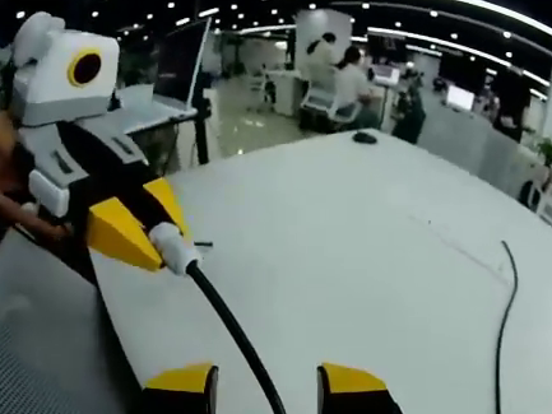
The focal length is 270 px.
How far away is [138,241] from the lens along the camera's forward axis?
12.1 centimetres

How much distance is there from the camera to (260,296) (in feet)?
1.126

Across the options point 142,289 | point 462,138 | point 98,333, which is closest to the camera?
point 98,333

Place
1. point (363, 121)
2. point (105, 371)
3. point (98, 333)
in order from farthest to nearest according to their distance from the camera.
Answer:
point (363, 121) > point (98, 333) > point (105, 371)

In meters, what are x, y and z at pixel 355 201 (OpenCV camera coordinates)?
(0.175, -0.013, 0.580)

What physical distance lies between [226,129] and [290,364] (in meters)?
3.662

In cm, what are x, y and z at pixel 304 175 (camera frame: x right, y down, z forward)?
(7.1, -8.0, 67.3)

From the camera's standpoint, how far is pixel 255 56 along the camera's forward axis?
5.044m

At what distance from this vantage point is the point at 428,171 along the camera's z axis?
817 mm

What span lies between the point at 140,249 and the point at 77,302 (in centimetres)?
25.6

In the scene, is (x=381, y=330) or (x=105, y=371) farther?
(x=381, y=330)

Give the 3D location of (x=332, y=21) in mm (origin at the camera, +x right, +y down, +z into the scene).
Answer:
(1234, -3945, 4609)

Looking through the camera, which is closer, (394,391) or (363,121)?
(394,391)

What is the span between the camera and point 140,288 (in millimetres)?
331

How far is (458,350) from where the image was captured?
0.269 m

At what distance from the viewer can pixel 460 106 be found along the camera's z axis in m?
2.632

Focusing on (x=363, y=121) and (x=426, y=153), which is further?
(x=363, y=121)

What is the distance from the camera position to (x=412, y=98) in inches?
87.37

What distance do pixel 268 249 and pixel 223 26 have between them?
19.927 feet

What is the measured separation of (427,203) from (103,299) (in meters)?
0.716

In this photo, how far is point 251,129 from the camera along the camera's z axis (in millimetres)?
3659

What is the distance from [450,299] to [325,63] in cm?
328.2

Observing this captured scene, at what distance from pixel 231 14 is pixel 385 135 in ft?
17.911
